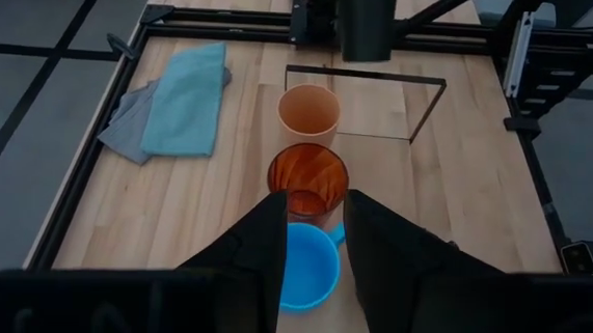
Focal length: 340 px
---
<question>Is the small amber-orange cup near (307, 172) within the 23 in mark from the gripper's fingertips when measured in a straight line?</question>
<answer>yep</answer>
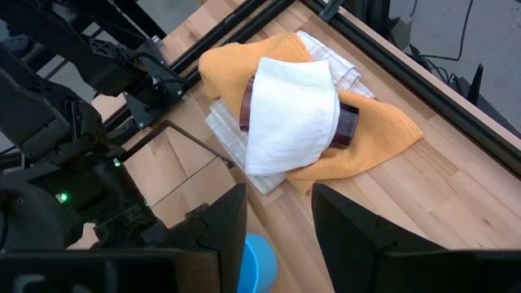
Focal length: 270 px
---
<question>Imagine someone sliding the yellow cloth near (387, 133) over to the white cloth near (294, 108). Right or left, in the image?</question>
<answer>left</answer>
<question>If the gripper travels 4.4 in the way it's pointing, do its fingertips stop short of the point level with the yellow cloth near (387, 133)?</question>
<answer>yep</answer>
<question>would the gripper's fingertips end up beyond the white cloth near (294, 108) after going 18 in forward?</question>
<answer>yep</answer>
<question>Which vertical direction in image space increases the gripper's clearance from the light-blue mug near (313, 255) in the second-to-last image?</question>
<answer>up</answer>
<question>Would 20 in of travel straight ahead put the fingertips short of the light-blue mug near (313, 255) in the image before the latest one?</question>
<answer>nope</answer>
